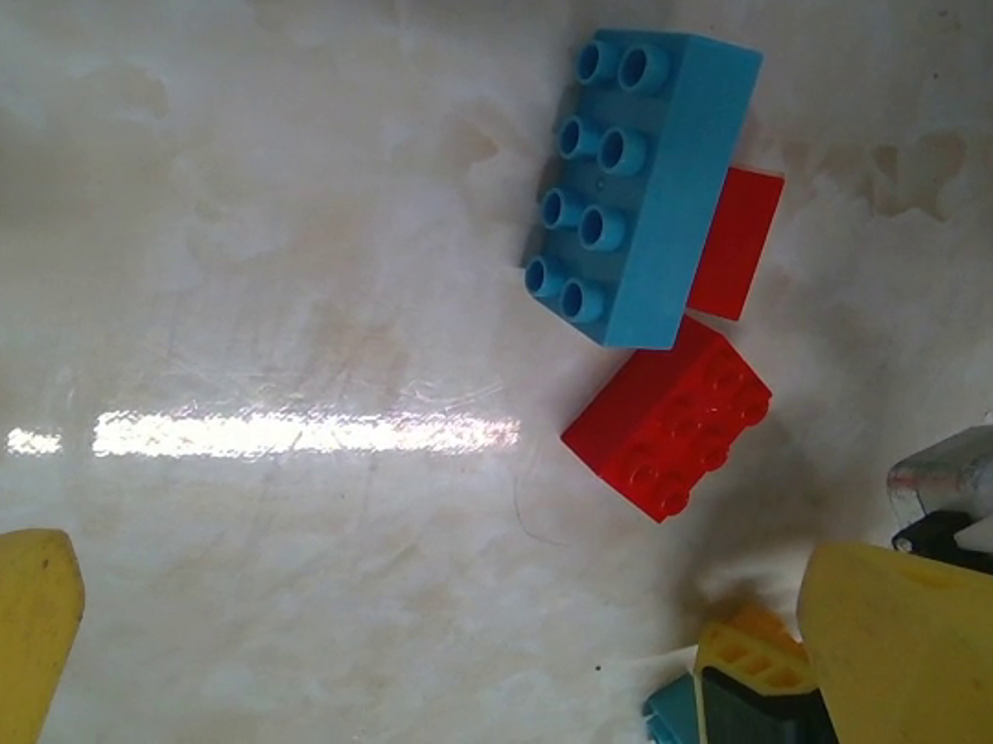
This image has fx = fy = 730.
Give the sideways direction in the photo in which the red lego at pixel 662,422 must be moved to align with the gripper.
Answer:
left
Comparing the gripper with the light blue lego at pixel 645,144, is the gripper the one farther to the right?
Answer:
no
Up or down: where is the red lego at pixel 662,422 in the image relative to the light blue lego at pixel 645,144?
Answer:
down
